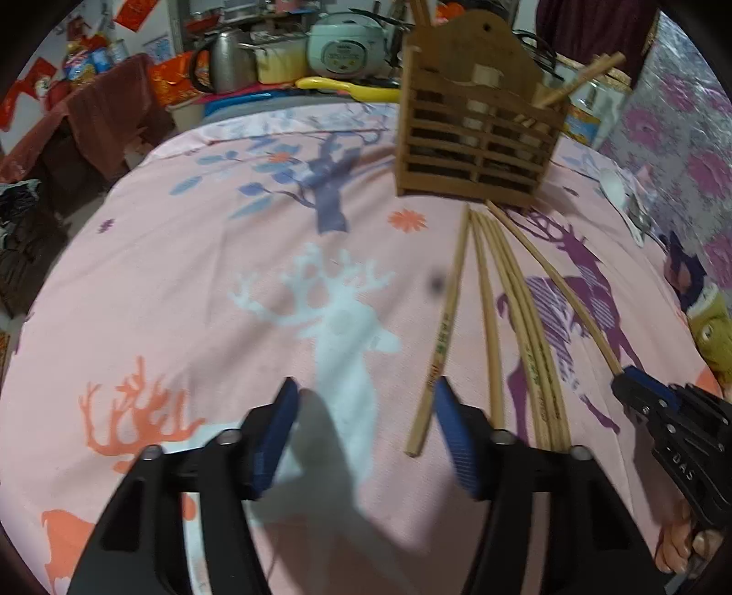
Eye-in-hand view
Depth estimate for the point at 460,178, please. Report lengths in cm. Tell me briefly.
22.6 cm.

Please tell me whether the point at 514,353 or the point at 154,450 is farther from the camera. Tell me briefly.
The point at 514,353 is more distant.

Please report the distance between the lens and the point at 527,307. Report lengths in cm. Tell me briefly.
Maybe 17.1 cm.

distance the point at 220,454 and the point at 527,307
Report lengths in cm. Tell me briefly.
My estimate is 19.0 cm.

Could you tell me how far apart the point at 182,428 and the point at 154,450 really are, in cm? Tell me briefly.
~6.1 cm

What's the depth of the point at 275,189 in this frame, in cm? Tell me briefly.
22.4 cm or so.

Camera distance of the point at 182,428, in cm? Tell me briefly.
That's 11.3 cm.

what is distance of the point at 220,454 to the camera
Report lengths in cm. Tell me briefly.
6.4 cm or so.

